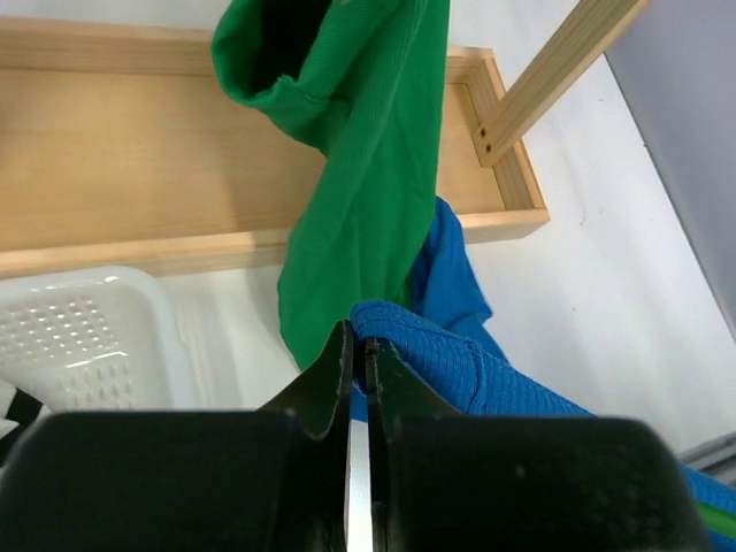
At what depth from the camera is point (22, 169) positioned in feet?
1.307

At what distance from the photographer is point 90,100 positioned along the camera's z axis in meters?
0.438

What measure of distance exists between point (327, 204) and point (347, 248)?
0.082 metres

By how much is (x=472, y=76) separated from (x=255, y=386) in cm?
45.6

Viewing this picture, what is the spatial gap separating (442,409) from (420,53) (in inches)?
11.77

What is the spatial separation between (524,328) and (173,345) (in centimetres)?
36.9

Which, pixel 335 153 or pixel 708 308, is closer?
pixel 335 153

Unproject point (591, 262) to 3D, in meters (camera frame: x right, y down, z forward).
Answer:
(0.281, -0.022, 0.564)

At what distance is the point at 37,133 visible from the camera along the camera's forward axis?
0.412 meters

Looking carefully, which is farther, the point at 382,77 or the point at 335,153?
the point at 335,153

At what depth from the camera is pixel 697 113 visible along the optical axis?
66.2 cm

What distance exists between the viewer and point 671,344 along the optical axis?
56.1cm

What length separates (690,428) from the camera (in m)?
0.528

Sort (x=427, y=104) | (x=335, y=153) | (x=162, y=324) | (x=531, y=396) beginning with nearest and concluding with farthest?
1. (x=531, y=396)
2. (x=335, y=153)
3. (x=162, y=324)
4. (x=427, y=104)

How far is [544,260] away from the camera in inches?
21.35

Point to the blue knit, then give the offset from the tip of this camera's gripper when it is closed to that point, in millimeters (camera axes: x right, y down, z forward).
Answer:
(483, 367), offset (35, 6, -20)

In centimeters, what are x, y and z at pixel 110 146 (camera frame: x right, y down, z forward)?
(-25.0, -12.9, 42.9)

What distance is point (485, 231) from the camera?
0.487 meters
